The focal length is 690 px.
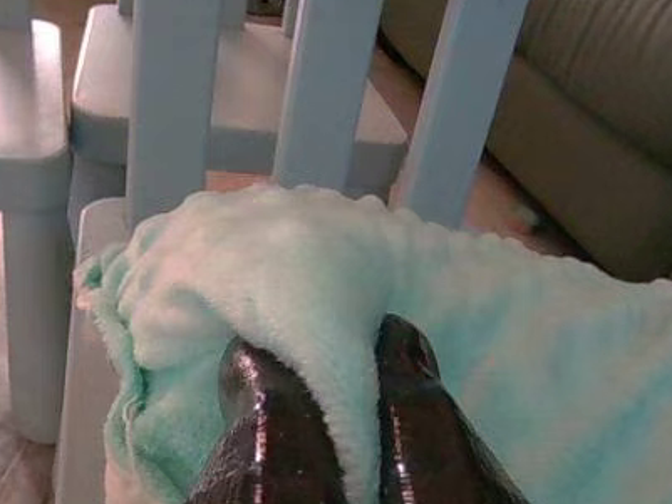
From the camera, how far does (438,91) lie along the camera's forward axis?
43.2 centimetres

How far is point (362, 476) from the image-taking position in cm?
6.7

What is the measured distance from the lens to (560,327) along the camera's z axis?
0.135 metres

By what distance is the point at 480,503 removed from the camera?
0.061 m

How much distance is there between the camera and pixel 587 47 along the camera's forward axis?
996 millimetres

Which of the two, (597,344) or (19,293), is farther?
(19,293)

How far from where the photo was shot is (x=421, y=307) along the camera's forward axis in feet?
0.393

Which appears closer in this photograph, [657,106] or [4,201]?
[4,201]

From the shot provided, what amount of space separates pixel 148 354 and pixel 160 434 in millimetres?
13

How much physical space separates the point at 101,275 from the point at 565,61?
39.81 inches

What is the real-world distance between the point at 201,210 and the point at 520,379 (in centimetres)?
6.8

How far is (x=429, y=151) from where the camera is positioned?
0.444 m

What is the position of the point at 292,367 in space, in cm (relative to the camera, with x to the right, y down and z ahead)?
(-0.5, 1.3, 7.6)

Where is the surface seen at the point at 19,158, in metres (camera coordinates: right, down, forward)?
(-0.214, -0.063, 0.454)

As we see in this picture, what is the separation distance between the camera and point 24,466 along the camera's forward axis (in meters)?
0.626

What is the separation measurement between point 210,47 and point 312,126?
0.074 metres

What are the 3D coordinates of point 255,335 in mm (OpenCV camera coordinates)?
(-10, 10, 83)

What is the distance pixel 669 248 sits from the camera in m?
0.923

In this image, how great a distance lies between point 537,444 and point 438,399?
47 millimetres

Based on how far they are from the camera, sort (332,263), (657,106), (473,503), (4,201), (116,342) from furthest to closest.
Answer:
(657,106) → (4,201) → (116,342) → (332,263) → (473,503)

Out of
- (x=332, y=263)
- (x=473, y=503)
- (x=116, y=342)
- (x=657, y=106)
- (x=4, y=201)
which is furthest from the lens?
(x=657, y=106)

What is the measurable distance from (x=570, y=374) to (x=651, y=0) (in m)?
0.927

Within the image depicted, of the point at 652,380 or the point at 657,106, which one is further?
the point at 657,106
